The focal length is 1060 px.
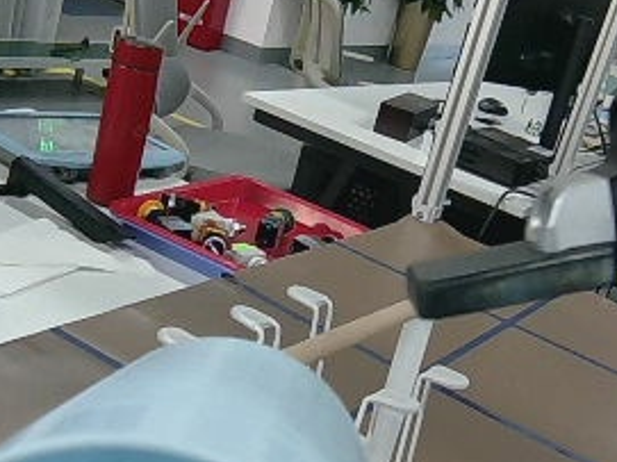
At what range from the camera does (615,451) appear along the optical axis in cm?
94.7

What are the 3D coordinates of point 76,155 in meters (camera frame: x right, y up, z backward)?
(-0.321, 0.104, -1.468)

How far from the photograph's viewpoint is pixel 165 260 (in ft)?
4.115

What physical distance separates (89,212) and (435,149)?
461 millimetres

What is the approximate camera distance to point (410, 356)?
68.9 cm

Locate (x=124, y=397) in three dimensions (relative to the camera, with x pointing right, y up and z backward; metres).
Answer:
(-0.028, -0.025, -0.161)

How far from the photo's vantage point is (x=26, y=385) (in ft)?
2.599

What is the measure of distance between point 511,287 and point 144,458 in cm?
7.8

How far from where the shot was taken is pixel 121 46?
134.0 cm

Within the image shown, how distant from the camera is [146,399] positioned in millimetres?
157

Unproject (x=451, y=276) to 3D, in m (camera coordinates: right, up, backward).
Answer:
(0.026, -0.008, -0.188)

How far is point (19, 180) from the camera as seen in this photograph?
1353 millimetres

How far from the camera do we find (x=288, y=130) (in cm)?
220.2

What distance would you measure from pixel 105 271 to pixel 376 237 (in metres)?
0.341

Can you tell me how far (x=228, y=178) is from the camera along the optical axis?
60.27 inches
